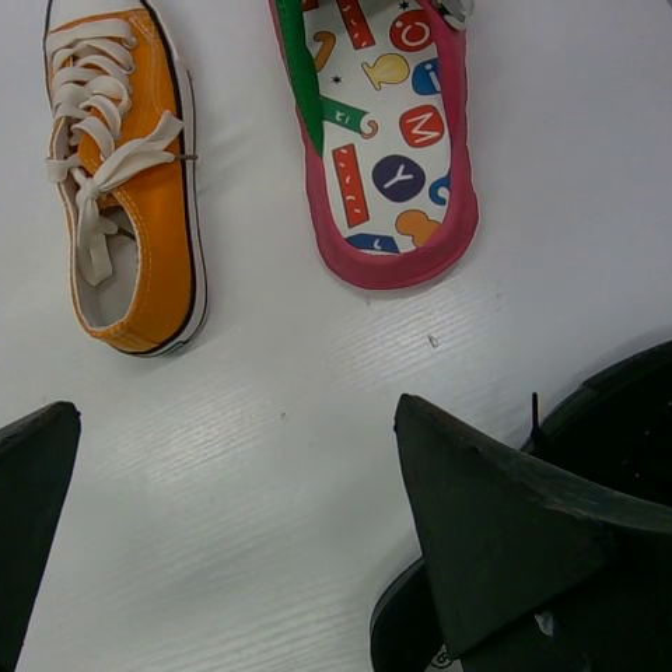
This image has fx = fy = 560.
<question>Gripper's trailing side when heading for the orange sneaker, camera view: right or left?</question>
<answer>Right</answer>
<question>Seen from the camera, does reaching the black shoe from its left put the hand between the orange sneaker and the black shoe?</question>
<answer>Yes</answer>
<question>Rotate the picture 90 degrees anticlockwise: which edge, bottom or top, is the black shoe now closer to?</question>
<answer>Top</answer>
